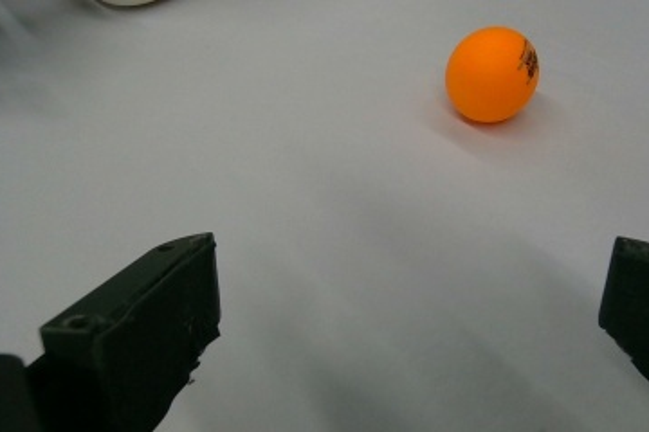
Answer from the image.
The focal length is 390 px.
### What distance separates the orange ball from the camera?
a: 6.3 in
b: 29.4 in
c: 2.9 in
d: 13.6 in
a: 6.3 in

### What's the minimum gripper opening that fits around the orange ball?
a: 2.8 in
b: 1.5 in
b: 1.5 in

